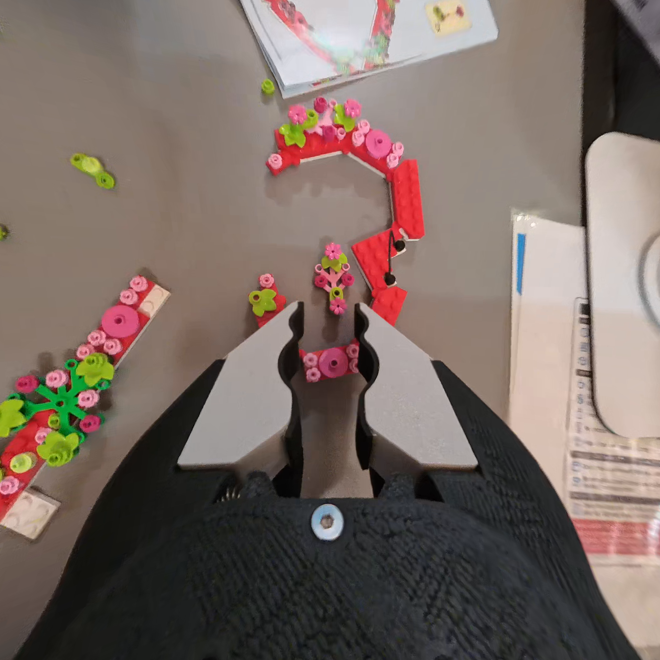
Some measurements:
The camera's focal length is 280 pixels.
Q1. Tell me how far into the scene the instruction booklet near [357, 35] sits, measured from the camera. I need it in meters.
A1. About 0.180 meters from the camera.

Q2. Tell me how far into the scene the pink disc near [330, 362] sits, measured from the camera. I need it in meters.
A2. About 0.148 meters from the camera.

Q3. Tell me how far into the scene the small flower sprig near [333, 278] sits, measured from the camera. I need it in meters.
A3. About 0.164 meters from the camera.

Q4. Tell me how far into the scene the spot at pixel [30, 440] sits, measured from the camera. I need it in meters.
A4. About 0.128 meters from the camera.

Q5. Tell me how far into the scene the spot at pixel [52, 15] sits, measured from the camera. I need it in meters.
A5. About 0.148 meters from the camera.

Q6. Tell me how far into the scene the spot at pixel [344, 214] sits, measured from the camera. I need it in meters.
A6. About 0.172 meters from the camera.

